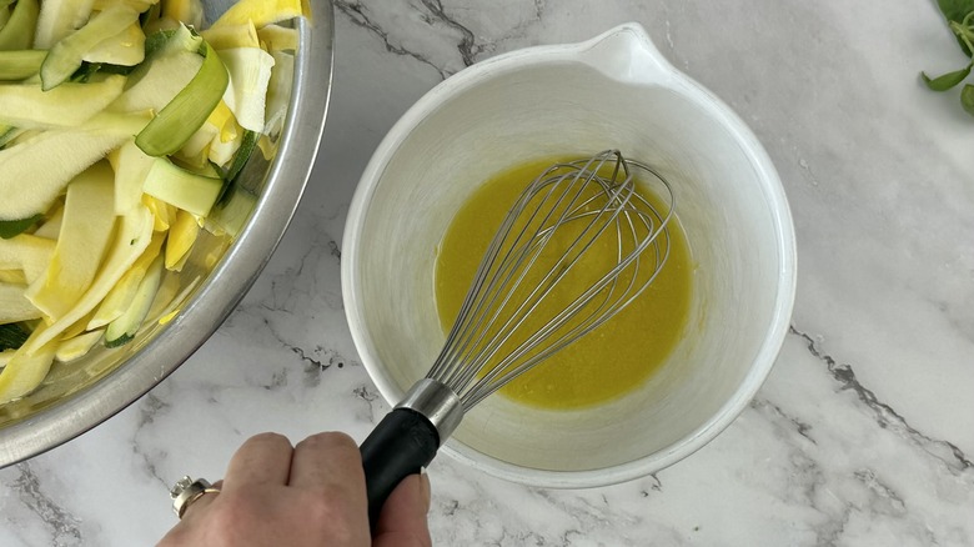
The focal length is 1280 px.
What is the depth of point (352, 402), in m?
0.537
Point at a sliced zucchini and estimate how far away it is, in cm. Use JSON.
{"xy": [186, 109], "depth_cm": 44.0}
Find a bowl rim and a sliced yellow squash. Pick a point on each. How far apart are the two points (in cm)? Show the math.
Bowl rim: at (689, 94), depth ≈ 46.4 cm
Sliced yellow squash: at (78, 242), depth ≈ 45.5 cm
Offset across the image ≈ 22.5 cm
Depth offset = 46.4 − 45.5 = 0.9 cm
Total distance = √(offset across the image² + depth offset²) = √(22.5² + 0.9²) = 22.5 cm
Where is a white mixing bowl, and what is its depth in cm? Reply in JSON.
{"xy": [578, 125], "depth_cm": 51.6}
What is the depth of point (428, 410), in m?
0.429
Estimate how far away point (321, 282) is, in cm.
53.5
